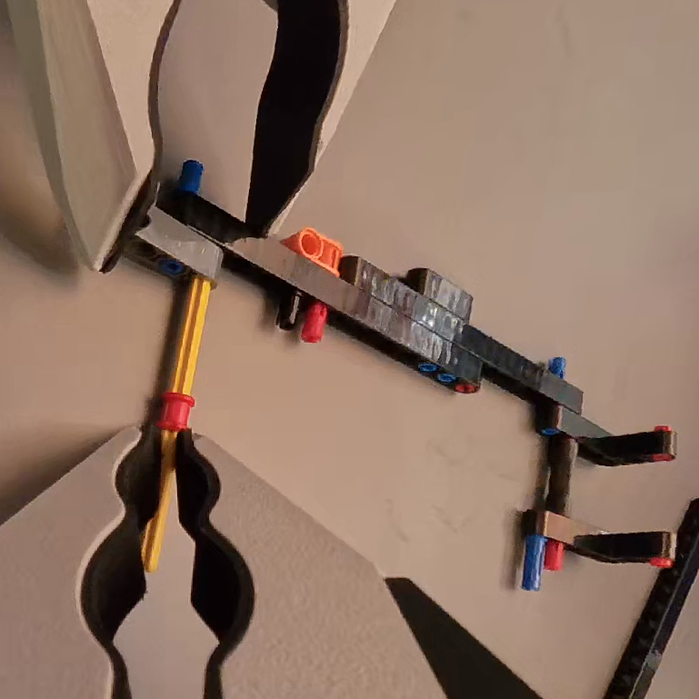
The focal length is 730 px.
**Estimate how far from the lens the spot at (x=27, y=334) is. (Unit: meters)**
0.135 m.

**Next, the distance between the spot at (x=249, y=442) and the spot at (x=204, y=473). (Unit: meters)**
0.052 m.

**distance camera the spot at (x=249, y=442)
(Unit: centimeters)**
16.8 cm.

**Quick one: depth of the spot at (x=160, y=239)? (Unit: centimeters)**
15.3 cm.

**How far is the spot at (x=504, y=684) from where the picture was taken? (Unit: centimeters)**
8.0 cm.

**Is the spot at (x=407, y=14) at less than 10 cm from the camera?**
No.

